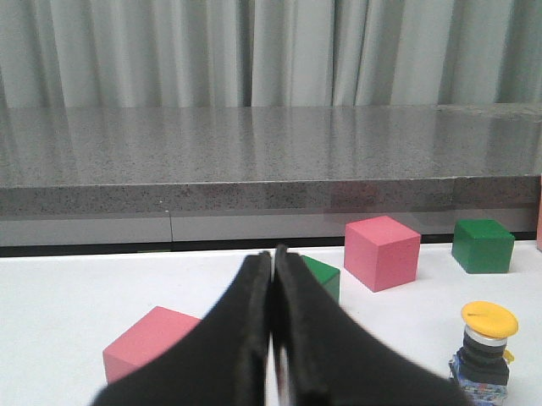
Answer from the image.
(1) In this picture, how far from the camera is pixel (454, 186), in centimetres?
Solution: Approximately 54.1 centimetres.
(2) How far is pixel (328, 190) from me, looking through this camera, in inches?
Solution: 21.0 inches, roughly.
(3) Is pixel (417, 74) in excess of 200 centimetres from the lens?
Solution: no
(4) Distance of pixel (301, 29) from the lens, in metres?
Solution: Estimated at 1.073 metres.
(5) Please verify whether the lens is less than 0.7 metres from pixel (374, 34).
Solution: no
